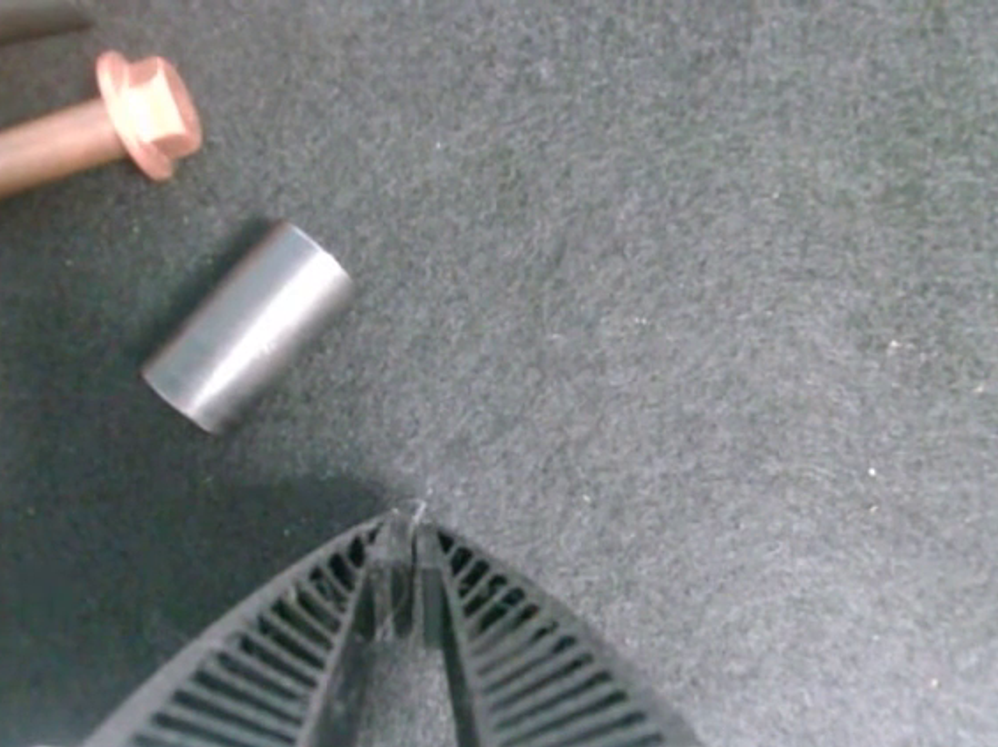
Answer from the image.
(1) Checking: how far is the sleeve from my camera right now? Round it.
Solution: 5 inches.
(2) For the log: distance between the sleeve near (249, 325) and the bolt near (36, 149)? Round it.
Solution: 2 inches.
